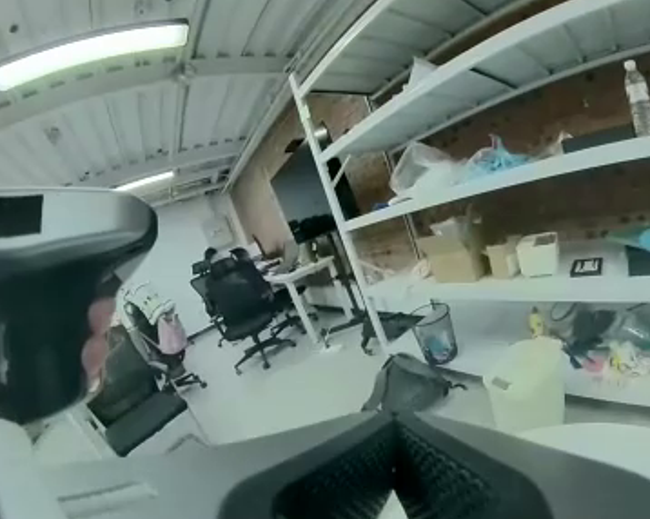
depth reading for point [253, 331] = 2.52 m.
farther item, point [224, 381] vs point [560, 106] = Point [224, 381].
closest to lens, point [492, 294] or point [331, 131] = Point [492, 294].
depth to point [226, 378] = 2.59 m.
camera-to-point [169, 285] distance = 4.78 m.
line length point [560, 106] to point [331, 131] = 1.81 m.
